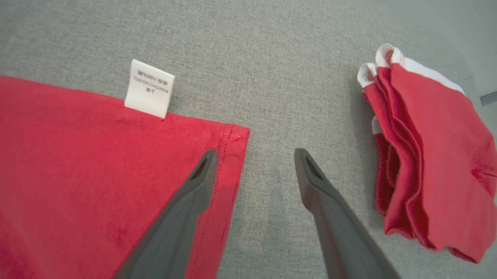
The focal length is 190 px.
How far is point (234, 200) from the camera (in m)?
0.136
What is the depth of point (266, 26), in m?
0.184
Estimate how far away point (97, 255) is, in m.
0.108
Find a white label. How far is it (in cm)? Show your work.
Position in the image: (149, 88)
Opposite edges: (129, 82), (171, 96)
Apparent size = √((171 - 129)² + (96 - 82)²) = 44 px
Actual size ≈ 2.7 cm
Depth = focal length · actual size / apparent size = 190 · 2.7 / 44 = 11.7 cm
